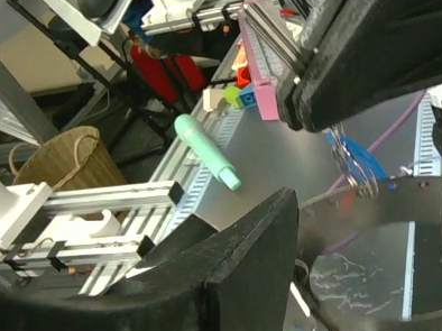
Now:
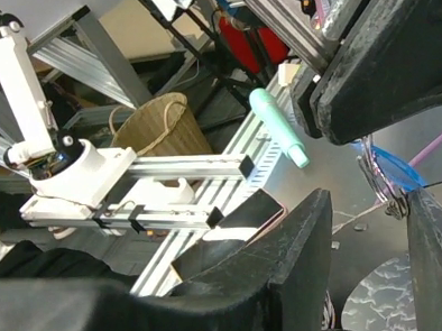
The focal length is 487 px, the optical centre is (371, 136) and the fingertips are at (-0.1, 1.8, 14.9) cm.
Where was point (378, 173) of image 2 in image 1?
[350, 160]
